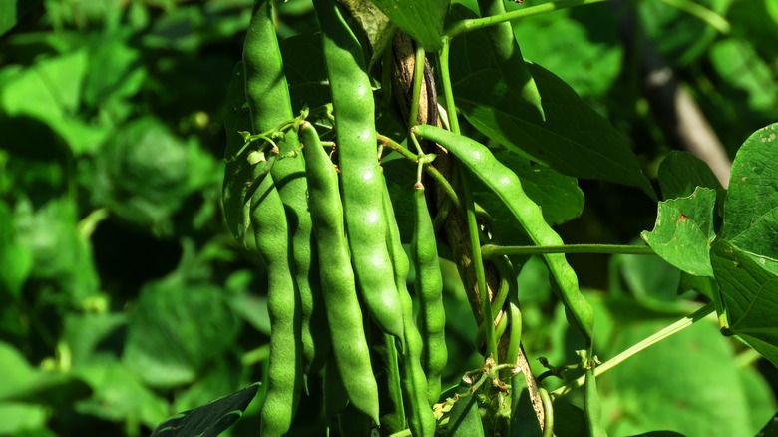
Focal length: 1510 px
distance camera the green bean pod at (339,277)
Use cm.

63.0

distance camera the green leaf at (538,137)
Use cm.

71.5

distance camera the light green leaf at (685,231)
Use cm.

64.3

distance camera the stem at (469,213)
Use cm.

65.4

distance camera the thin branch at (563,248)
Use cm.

64.1

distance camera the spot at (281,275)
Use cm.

65.7

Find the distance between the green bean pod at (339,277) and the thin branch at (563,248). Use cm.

9.6

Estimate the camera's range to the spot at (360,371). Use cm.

63.1

